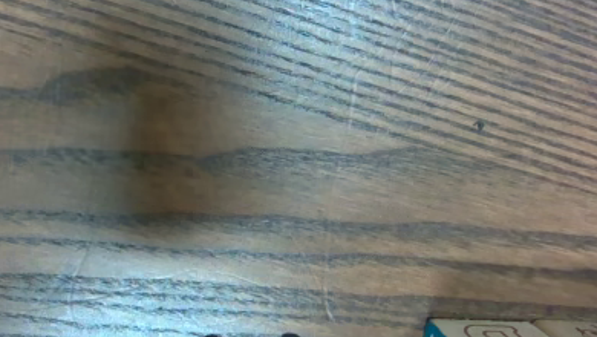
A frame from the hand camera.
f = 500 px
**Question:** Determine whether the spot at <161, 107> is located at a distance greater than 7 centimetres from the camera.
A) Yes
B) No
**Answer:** A

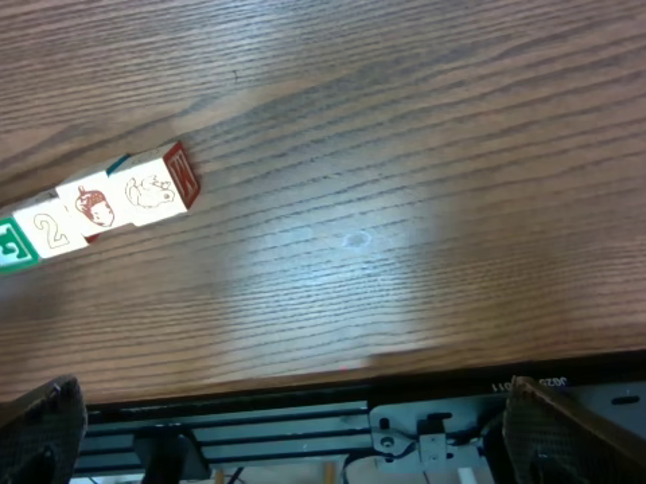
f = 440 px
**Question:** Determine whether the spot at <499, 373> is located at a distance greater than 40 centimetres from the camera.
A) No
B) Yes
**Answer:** A

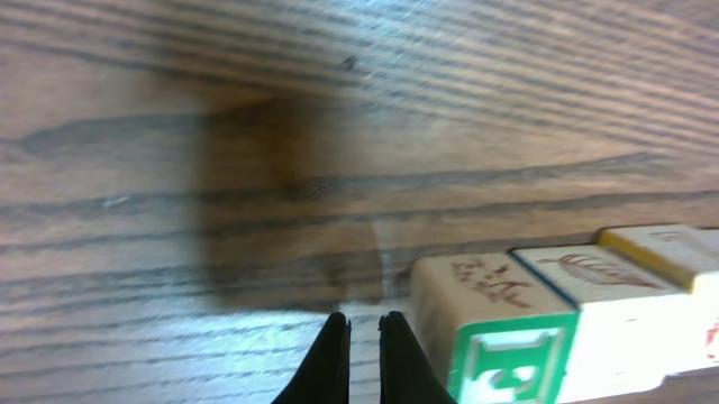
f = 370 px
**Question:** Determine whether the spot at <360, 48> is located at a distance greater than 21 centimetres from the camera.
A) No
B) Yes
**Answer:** A

